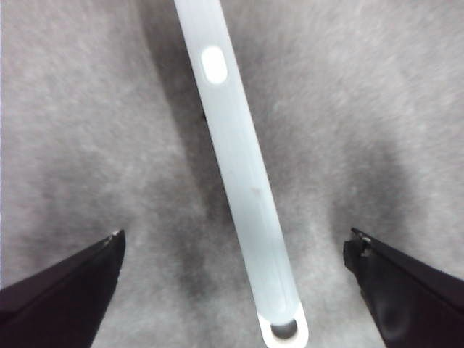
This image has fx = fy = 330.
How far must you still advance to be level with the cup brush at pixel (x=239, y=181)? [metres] 0.026
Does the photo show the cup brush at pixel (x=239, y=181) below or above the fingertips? Above
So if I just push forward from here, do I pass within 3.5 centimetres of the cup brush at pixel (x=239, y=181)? Yes
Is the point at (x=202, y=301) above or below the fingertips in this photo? Below
